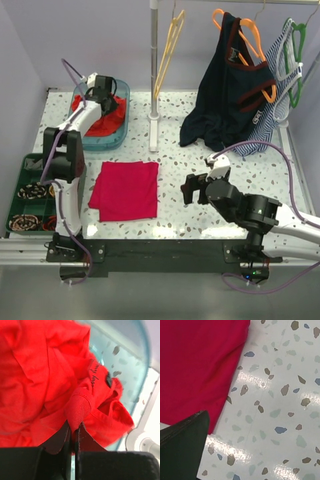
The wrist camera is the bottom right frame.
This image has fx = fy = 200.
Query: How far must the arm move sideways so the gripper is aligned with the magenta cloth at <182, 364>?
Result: 157 mm left.
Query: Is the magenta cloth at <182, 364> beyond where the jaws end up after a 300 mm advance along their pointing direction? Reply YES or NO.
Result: NO.
